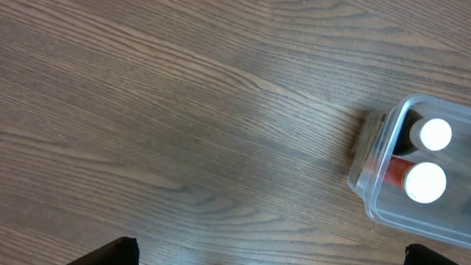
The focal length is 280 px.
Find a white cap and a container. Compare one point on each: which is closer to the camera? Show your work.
White cap: pixel (424, 181), depth ≈ 22.5 cm
Container: pixel (446, 219), depth ≈ 38.8 cm
Compare the depths: 22.5 < 38.8
Answer: white cap
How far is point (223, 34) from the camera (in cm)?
33.7
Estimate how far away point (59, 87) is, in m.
0.333
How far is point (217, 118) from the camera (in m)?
0.350
